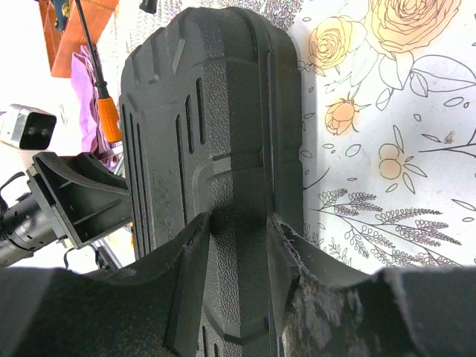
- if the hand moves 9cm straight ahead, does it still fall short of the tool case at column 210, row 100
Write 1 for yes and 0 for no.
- 0
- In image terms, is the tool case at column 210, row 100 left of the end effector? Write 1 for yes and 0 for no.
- 1
